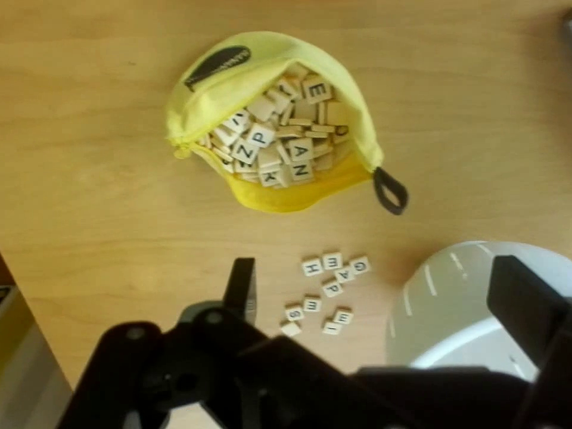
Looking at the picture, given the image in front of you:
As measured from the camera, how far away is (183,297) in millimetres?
486

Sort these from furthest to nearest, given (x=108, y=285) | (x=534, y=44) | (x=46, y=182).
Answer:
(x=108, y=285) → (x=46, y=182) → (x=534, y=44)

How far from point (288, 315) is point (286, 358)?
0.417 m

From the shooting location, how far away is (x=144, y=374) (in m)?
0.095

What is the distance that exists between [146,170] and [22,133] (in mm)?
103

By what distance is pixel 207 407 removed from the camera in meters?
0.114

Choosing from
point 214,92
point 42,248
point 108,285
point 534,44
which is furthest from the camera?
point 108,285

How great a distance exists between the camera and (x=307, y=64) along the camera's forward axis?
1.009 feet

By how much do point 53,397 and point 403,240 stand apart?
1.016 meters

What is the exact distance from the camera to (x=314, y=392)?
0.082 meters

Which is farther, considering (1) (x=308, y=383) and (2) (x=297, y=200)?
(2) (x=297, y=200)

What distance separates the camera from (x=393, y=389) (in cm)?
9.0

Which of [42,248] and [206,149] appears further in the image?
[42,248]

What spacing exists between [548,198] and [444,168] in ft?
0.373

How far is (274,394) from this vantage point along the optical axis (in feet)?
0.279

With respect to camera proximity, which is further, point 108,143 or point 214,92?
point 108,143

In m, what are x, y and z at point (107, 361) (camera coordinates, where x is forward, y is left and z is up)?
(0.098, 0.040, -0.033)

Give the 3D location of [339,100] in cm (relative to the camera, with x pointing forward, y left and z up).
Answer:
(35.2, -4.3, 9.2)

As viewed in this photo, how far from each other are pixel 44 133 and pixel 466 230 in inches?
15.86

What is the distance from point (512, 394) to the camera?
88 millimetres

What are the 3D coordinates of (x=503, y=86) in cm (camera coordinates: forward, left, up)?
(36.2, -18.1, 10.7)

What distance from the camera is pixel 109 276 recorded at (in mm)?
465

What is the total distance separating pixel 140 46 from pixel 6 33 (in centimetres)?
9.6
